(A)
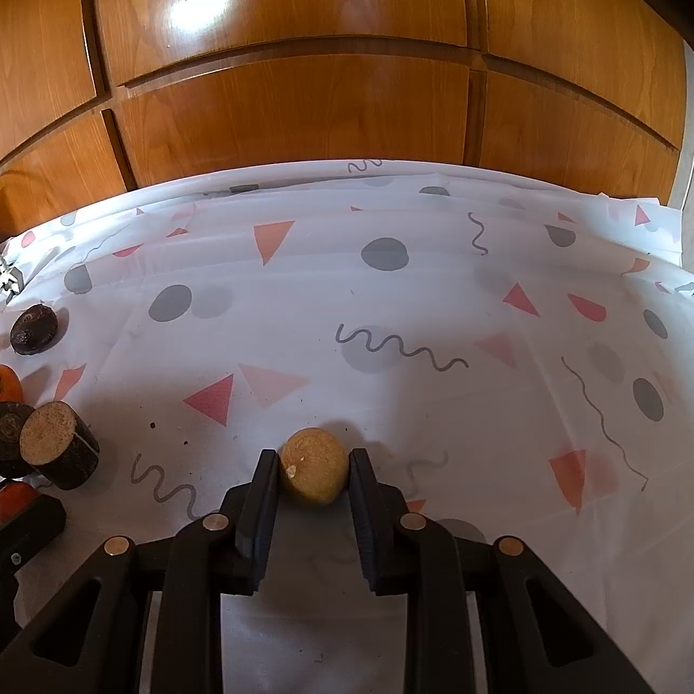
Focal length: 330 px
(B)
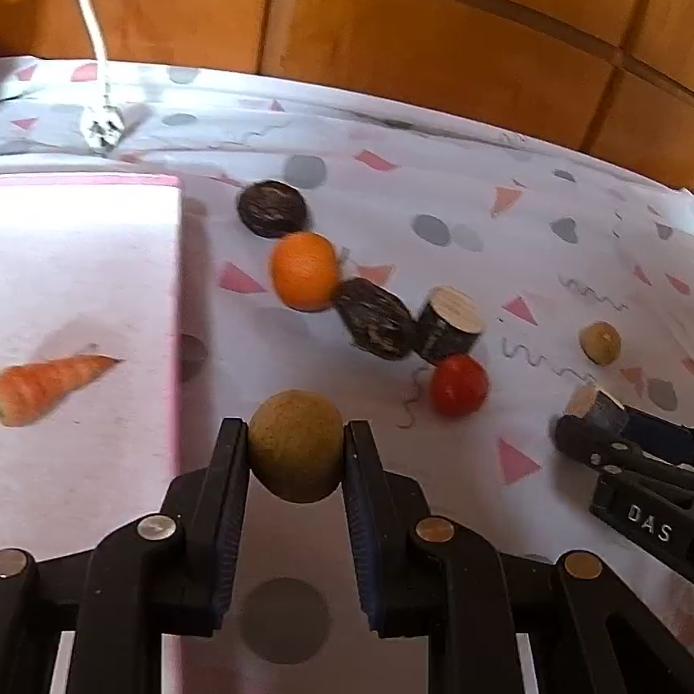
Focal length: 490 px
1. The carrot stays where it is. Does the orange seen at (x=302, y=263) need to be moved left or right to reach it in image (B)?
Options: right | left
left
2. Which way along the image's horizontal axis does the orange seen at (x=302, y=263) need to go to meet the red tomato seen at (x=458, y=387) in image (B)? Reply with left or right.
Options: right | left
right
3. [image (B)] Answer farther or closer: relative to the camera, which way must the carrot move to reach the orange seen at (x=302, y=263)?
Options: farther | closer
farther
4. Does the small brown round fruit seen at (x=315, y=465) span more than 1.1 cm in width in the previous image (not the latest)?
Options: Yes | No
Yes
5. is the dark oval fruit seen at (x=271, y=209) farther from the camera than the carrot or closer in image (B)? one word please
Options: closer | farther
farther
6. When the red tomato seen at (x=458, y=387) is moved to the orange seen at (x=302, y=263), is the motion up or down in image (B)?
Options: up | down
up
